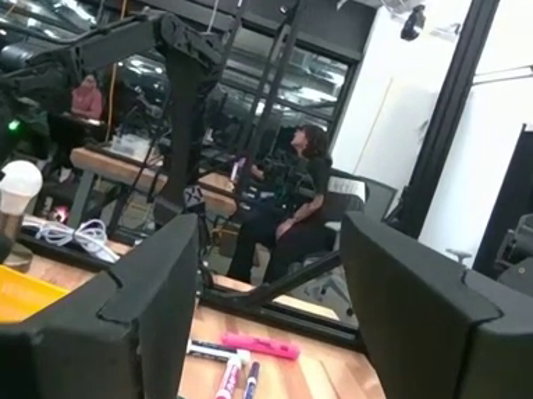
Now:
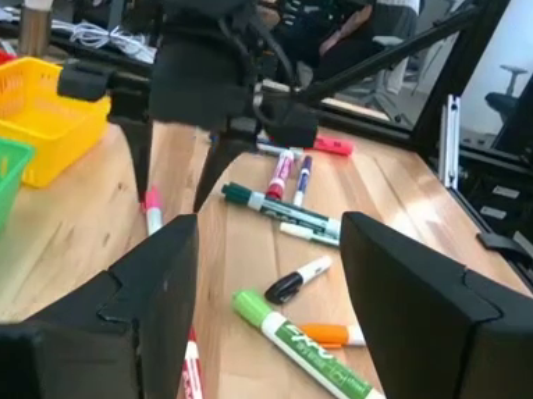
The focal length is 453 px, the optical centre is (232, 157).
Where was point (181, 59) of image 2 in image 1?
hidden
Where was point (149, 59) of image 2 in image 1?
[109, 256]
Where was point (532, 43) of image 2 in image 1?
[470, 230]
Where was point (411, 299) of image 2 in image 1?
on the gripper
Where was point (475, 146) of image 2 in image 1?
hidden
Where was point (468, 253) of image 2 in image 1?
out of view
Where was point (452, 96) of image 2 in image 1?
hidden
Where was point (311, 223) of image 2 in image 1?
out of view
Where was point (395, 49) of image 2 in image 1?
[335, 255]
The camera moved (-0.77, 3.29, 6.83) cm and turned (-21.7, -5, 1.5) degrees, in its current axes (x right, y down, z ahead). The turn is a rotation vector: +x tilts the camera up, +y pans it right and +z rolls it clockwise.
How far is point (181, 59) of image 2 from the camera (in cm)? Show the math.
Match in image 1: hidden, so can't triangulate
Depth: about 26.9 cm
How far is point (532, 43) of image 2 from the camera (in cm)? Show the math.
Match in image 1: (470, 230)
Lens distortion: small
With the camera's turn undone = (470, 230) rotated by (21.7, 5, -1.5) degrees = (527, 48)
Parallax in x = 527 - 532 = -5 px, too small to triangulate
Depth: about 331.9 cm
